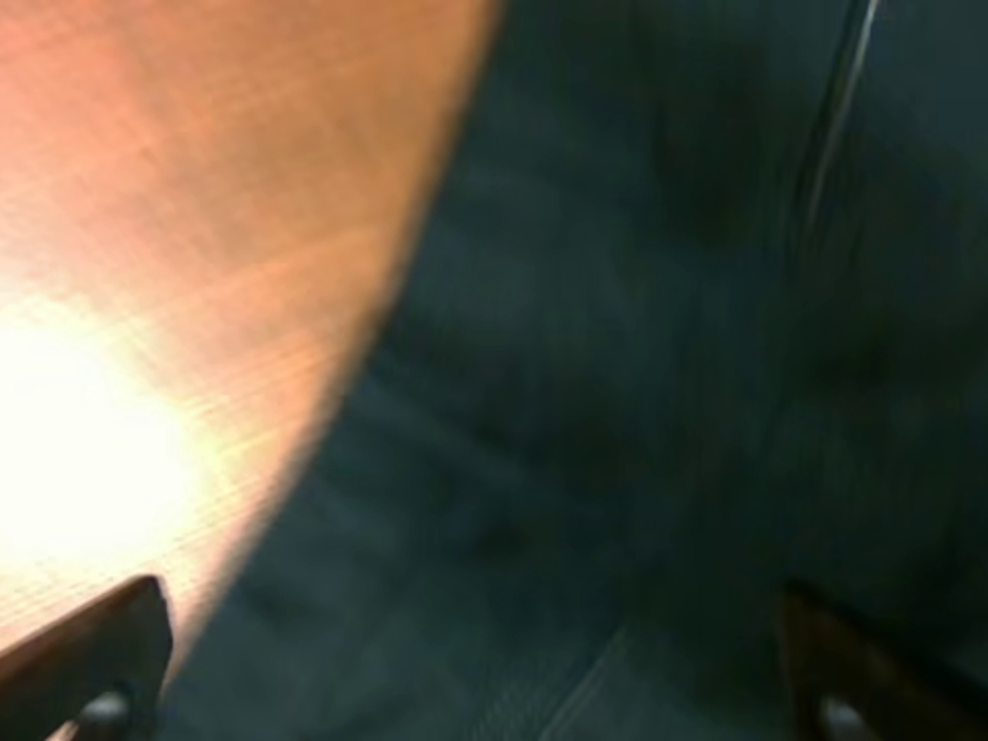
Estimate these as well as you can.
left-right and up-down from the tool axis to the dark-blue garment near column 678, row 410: Right: 6 centimeters, down: 2 centimeters.
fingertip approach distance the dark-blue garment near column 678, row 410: 10 centimeters.
